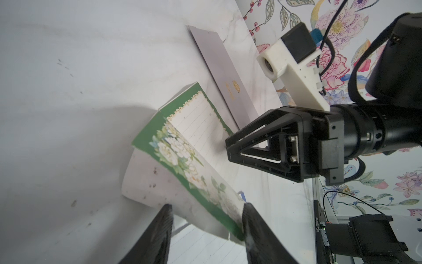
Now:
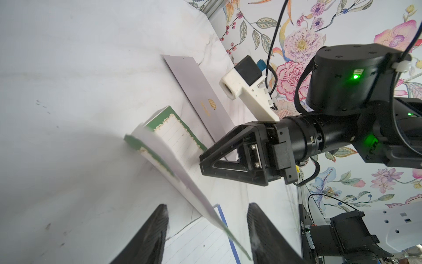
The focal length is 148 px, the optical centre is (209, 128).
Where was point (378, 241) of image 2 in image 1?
[406, 249]
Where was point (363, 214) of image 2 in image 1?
[391, 219]
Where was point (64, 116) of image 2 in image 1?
[88, 81]
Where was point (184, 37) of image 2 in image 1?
[209, 9]
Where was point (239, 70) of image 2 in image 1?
[287, 42]
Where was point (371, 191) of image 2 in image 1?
[393, 194]
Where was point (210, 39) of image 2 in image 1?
[234, 16]
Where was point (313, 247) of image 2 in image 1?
[327, 245]
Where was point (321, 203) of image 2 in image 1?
[334, 201]
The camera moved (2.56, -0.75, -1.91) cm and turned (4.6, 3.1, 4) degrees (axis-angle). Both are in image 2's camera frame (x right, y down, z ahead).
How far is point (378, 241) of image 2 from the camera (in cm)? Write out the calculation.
Same point in image 1: (406, 249)
Lens distortion: small, but non-square pixels can throw off triangulation
Depth: about 30.5 cm
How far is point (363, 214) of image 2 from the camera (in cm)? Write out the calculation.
Same point in image 1: (391, 219)
Lens distortion: small, but non-square pixels can throw off triangulation
Depth: about 33.8 cm
